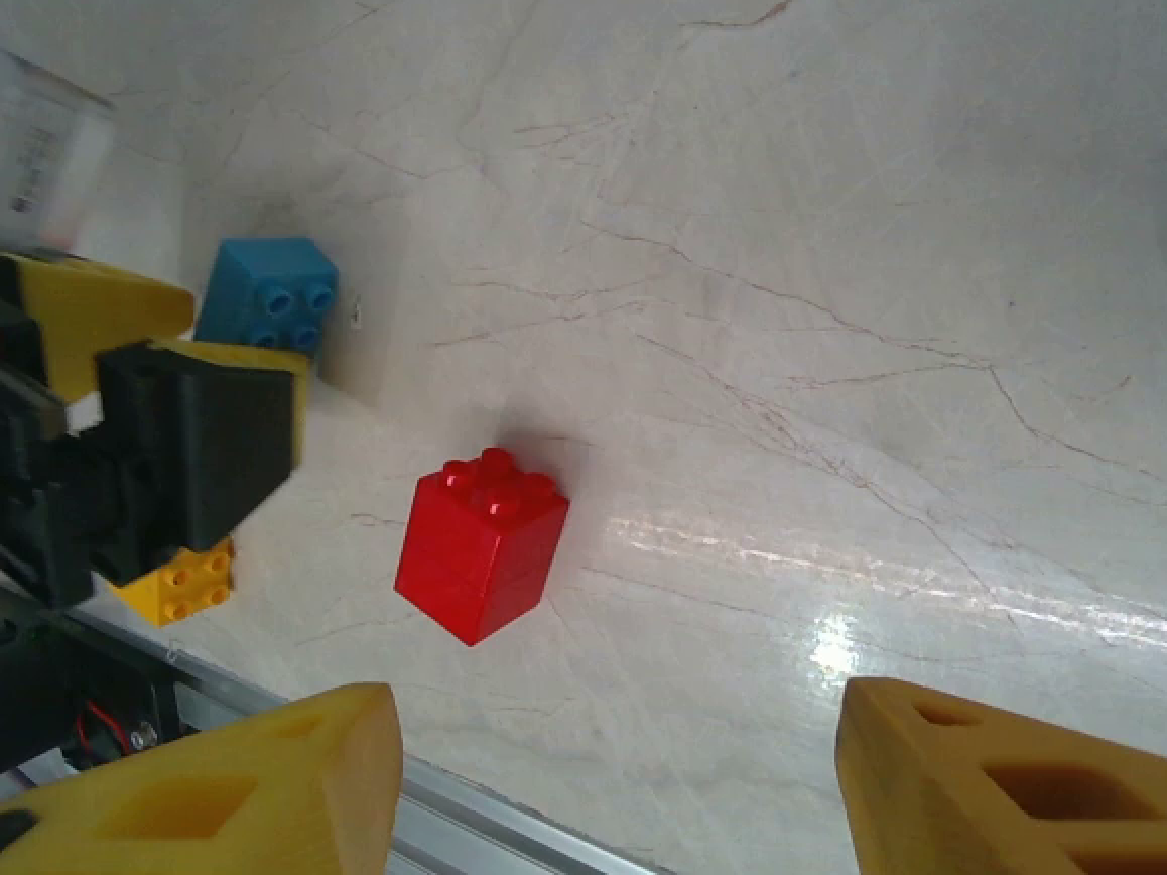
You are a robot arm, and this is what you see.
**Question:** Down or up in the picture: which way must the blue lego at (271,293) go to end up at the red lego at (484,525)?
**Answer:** down

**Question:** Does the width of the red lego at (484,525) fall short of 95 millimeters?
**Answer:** yes

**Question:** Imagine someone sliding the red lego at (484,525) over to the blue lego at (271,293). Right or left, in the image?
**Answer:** left

